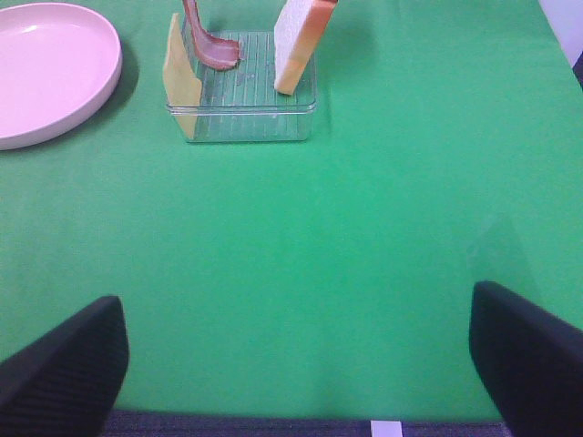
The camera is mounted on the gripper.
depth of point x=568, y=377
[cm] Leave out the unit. 8.3
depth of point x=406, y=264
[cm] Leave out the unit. 36.2
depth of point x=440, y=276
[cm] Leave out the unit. 35.5
